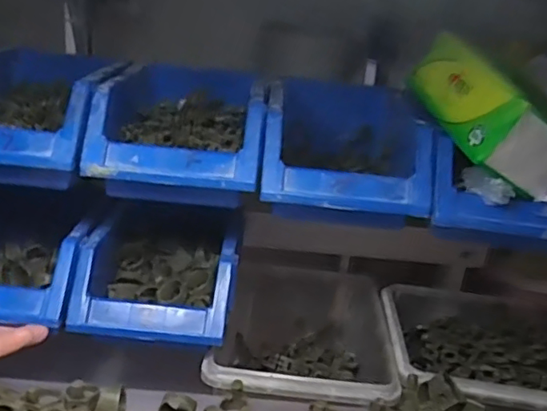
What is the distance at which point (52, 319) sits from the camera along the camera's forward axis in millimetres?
449

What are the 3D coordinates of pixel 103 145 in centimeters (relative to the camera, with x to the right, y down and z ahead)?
(-11.9, -4.2, 41.2)

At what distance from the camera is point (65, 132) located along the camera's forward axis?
409 mm

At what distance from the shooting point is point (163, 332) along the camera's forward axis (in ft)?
1.511

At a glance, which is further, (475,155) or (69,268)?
(69,268)

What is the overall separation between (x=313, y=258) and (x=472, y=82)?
0.911ft

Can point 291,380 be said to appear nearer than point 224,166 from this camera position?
No

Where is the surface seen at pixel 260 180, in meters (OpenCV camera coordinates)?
(-0.009, -0.017, 0.412)

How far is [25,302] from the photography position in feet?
1.494

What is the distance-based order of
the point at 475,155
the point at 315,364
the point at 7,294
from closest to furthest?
the point at 475,155
the point at 7,294
the point at 315,364

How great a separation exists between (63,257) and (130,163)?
11.0 cm

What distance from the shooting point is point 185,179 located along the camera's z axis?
0.410m

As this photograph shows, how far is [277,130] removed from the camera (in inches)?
16.70

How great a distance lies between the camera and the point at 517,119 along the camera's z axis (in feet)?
1.255

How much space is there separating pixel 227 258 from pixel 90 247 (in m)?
0.111

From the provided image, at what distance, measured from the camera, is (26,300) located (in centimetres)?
45.6

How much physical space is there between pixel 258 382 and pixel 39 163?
23.0cm

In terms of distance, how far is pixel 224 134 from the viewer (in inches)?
18.56

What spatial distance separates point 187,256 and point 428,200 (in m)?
0.234

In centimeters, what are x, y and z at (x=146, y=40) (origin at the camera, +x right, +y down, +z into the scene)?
(-17.1, -22.3, 79.1)

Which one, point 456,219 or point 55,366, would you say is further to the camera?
point 55,366

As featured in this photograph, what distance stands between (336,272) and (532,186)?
256 mm

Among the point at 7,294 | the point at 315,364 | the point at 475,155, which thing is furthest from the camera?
the point at 315,364
